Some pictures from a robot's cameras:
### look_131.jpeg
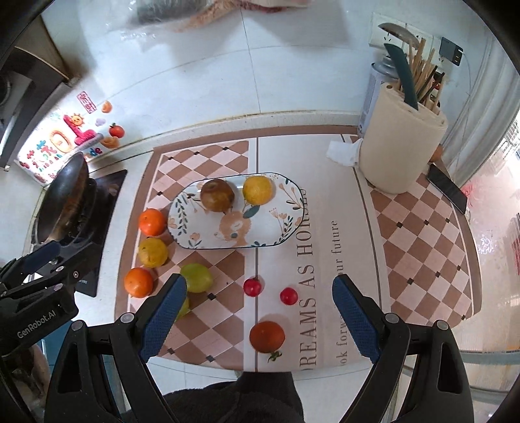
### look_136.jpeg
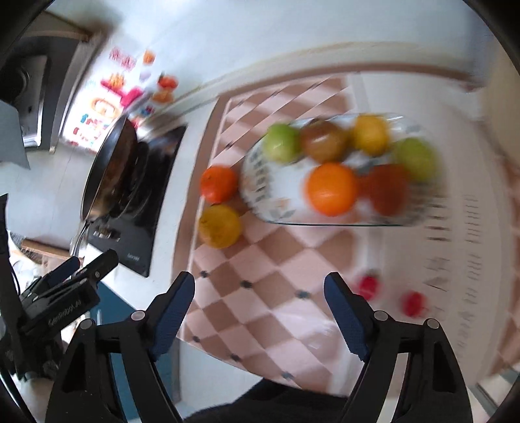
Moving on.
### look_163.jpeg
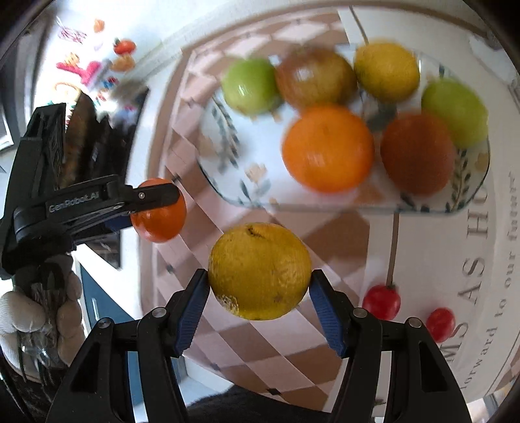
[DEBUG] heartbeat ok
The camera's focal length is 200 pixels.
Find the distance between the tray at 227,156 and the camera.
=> That's 189mm.
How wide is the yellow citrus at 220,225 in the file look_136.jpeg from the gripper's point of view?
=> Approximately 59mm.
